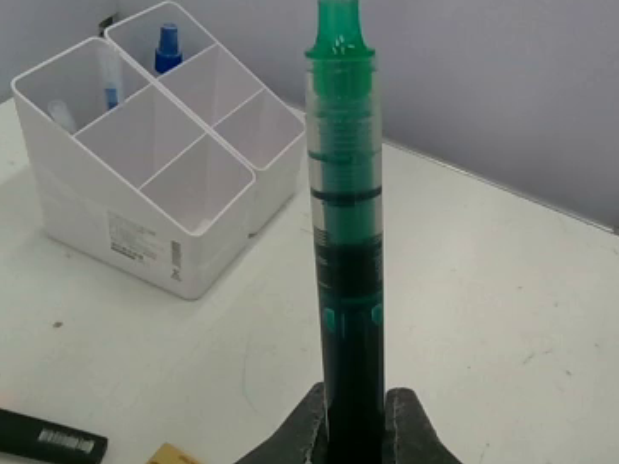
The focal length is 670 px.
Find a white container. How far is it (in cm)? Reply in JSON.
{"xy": [113, 215], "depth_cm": 49.3}
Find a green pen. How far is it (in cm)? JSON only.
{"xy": [347, 219], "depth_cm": 9.1}
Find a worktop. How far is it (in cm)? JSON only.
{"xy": [541, 355], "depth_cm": 58.2}
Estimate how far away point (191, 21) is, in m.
0.576
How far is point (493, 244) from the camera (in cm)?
67.1
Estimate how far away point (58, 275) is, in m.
0.520
